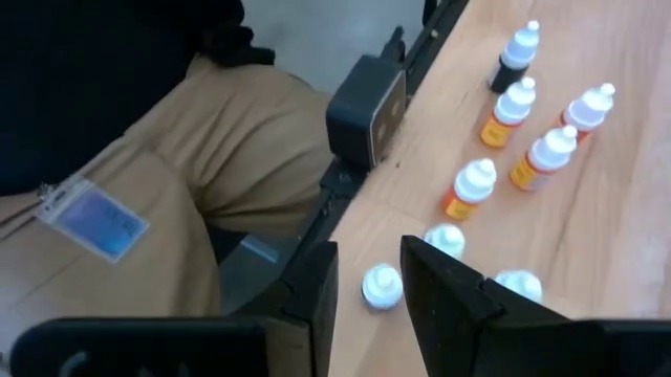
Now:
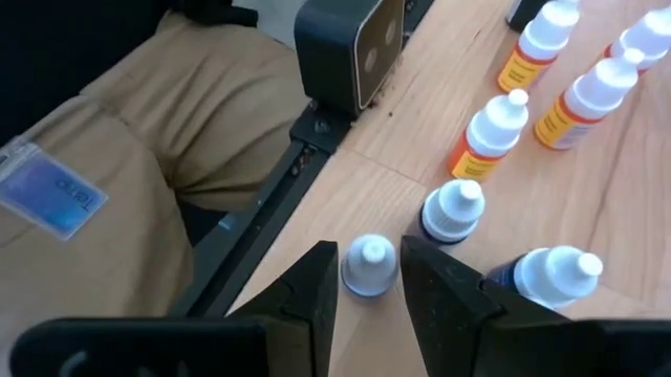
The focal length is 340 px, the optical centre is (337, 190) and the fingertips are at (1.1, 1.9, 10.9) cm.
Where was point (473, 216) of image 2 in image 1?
[456, 251]
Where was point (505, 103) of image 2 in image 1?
[478, 168]
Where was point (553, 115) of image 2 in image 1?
[521, 167]
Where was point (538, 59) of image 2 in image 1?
[508, 124]
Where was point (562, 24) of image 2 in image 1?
[523, 102]
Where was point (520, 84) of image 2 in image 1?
[497, 140]
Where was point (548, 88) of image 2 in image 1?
[518, 144]
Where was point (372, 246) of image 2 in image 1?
[384, 272]
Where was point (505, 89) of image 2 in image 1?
[486, 143]
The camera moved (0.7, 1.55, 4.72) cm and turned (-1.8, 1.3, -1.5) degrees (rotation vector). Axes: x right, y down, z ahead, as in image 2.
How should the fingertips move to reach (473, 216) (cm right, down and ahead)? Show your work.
Same point in image 1: (456, 251)
Lens distortion: small
Without the rotation = (456, 251) rotated by (1.8, -1.3, 1.5) degrees = (445, 243)
Disparity in x = 445 - 473 = -28 px
Pixels from centre = 445 - 337 = 108 px
Depth = (focal length · move right - pixels from centre · move ahead) / disparity = (340 · 0.7 - 108 · 4.72) / (-28) = (238 - 509.76) / (-28) = -271.76 / (-28) = 9.7 cm
Right of the camera = (x - centre x) · depth / focal length = (473 - 337) · 9.7 / 340 = 3.9 cm
Down from the camera = (y - centre y) · depth / focal length = (216 - 190) · 9.7 / 340 = 0.7 cm
Offset = (right, down, depth) - fingertips = (3.9, 0.7, 9.7) - (1.1, 1.9, 10.9) = (2.8, -1.2, -1.2) cm
Between the fingers? maybe
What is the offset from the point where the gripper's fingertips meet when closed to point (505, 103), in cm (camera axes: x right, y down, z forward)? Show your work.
Same point in image 1: (478, 168)
Lens distortion: small
Without the rotation = (478, 168) rotated by (1.8, -1.3, 1.5) degrees = (470, 161)
Disparity in y = 161 - 103 = 58 px
Pixels from centre = 161 - 190 = -29 px
Depth = (focal length · move down - pixels from centre · move ahead) / disparity = (340 · 1.55 - (-29) · 4.72) / 58 = (527 - (-136.88)) / 58 = 663.88 / 58 = 11.4 cm
Right of the camera = (x - centre x) · depth / focal length = (505 - 337) · 11.4 / 340 = 5.6 cm
Down from the camera = (y - centre y) · depth / focal length = (103 - 190) · 11.4 / 340 = -2.9 cm
Offset = (right, down, depth) - fingertips = (5.6, -2.9, 11.4) - (1.1, 1.9, 10.9) = (4.5, -4.8, 0.5) cm
Between the fingers? no
